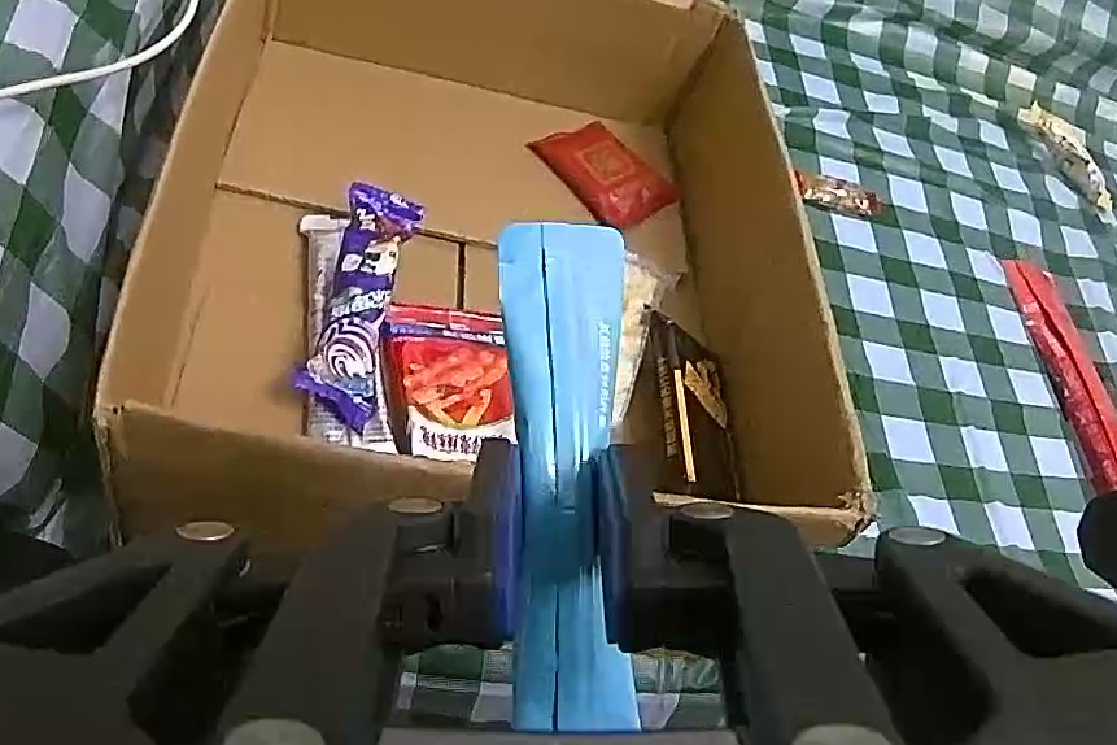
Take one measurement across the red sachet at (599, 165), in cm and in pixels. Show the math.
Actual size ≈ 7.3 cm
Edges: (566, 132), (649, 216)
Size in the image = √((649 - 566)² + (216 - 132)²) = 118 px
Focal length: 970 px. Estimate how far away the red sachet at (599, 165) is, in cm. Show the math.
Distance from the camera = focal length × actual size / size in the image = 970 × 7.3 / 118 = 60.0 cm
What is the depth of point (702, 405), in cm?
43.9
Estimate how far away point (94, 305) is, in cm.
37.9
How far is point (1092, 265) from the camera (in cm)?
72.0
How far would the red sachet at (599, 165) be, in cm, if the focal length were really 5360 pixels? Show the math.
Distance from the camera = focal length × actual size / size in the image = 5360 × 7.3 / 118 = 331.6 cm
